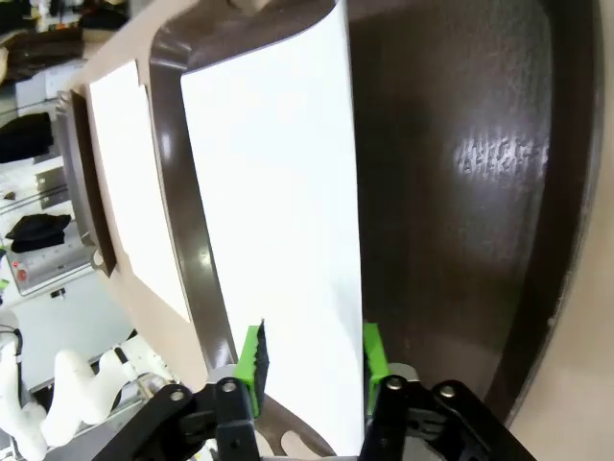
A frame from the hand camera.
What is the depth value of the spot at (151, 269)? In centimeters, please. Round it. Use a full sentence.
The spot at (151, 269) appears at a camera distance of 47 centimeters.
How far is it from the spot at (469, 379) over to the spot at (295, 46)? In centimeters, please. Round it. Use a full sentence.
A straight line from the spot at (469, 379) to the spot at (295, 46) would be 19 centimeters long.
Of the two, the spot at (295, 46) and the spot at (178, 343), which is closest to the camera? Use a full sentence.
Of the spot at (295, 46) and the spot at (178, 343), the lower depth value goes to the spot at (295, 46).
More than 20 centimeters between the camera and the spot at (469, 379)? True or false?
False
